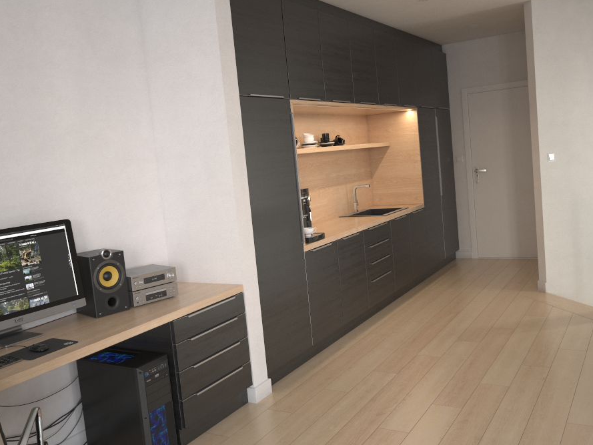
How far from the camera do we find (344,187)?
6.13 m

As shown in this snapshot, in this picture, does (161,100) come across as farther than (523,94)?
No

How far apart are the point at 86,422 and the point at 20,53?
1976 millimetres

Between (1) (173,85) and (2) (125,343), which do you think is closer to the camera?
(2) (125,343)

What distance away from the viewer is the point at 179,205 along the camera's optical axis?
3805 mm

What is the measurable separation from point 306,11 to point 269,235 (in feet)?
5.68

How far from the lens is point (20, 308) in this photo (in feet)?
9.33

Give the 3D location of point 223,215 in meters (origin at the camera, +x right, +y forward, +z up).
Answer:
(-0.44, 3.63, 0.05)

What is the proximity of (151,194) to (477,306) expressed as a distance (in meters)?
3.13

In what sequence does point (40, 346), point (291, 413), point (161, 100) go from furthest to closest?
point (161, 100) > point (291, 413) > point (40, 346)

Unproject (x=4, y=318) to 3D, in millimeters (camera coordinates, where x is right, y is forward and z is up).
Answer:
(-1356, 2780, -445)

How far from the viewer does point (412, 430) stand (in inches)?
124

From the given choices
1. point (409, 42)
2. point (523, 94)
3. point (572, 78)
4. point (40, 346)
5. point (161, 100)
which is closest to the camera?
point (40, 346)

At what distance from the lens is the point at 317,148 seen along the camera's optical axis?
5136 mm

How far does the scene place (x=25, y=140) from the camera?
3.06m

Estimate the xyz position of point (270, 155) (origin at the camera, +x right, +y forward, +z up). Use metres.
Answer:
(-0.17, 3.91, 0.45)

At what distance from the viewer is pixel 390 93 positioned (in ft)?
18.7

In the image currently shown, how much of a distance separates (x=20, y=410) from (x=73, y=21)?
210 cm

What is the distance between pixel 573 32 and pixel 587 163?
1.22m

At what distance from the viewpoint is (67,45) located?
3.28 metres

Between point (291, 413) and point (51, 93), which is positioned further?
point (291, 413)

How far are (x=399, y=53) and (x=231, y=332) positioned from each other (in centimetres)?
366

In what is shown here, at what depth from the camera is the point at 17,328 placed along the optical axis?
2976 millimetres
